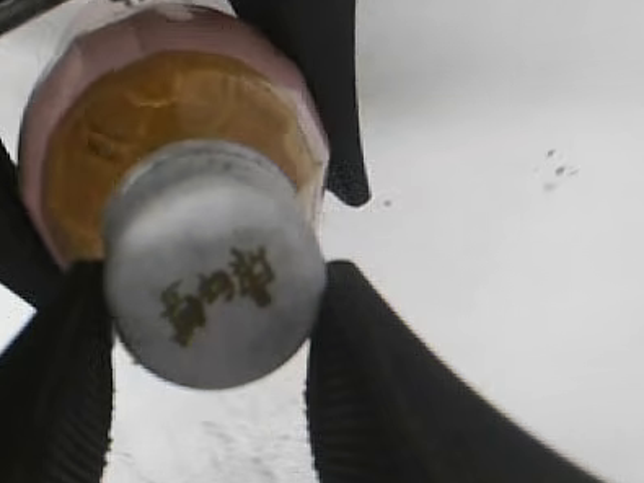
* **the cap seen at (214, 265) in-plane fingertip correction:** 0.0 cm to the left and 2.1 cm up
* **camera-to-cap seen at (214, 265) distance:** 9.7 cm
